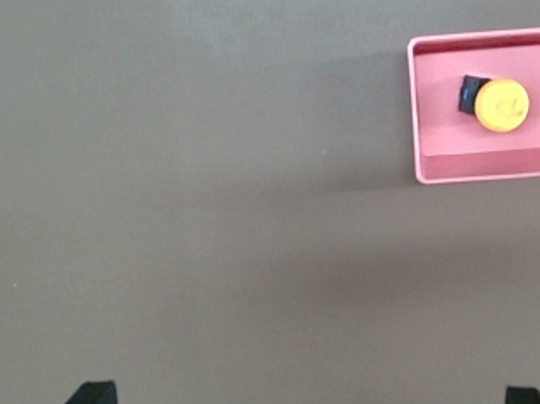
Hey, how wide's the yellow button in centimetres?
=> About 3.8 centimeters
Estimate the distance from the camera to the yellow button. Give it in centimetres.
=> About 47.0 centimeters
